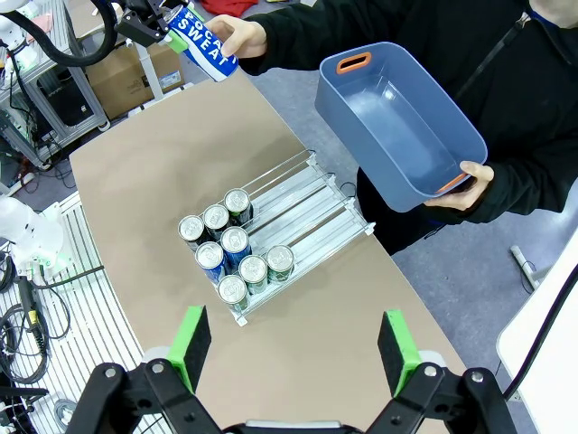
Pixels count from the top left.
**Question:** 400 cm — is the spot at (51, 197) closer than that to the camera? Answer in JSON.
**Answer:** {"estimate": true}

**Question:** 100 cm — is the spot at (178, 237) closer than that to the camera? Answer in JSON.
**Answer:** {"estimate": true}

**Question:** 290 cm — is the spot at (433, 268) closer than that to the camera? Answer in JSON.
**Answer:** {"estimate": true}

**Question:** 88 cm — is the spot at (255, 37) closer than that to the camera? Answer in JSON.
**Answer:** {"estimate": true}

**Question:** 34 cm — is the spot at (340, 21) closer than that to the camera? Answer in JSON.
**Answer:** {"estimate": false}

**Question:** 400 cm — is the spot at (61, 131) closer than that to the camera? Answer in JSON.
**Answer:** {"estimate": true}

